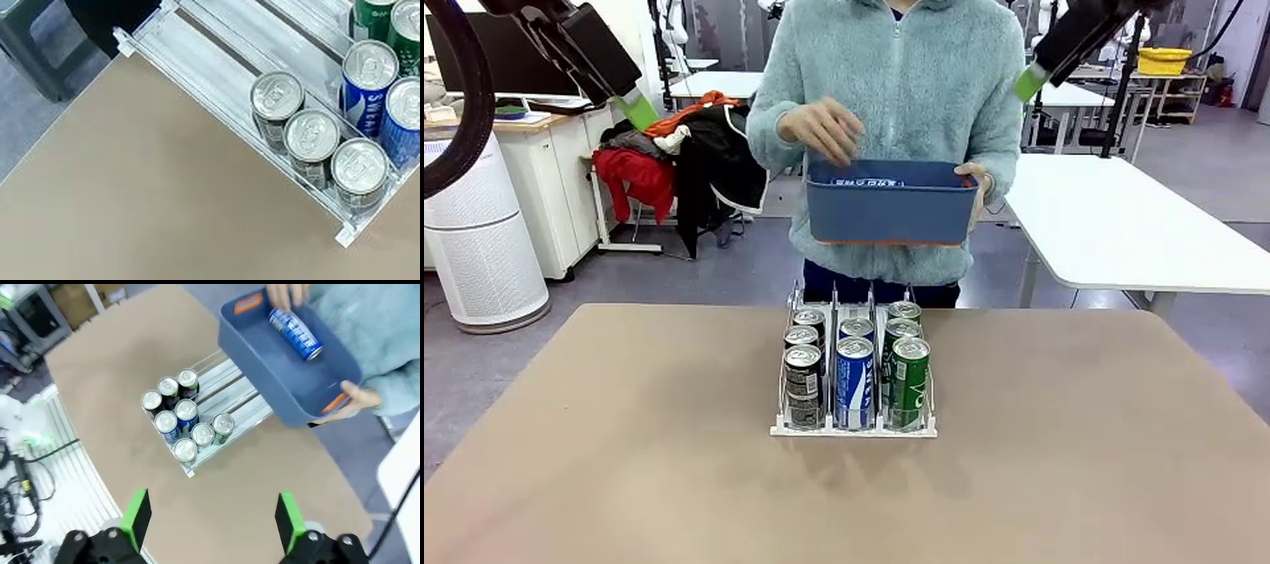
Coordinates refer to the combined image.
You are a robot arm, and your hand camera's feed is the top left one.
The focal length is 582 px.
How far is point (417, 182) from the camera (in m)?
0.636
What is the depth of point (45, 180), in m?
0.678
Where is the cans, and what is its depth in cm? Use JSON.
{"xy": [369, 94], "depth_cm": 52.3}
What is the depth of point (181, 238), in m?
0.648
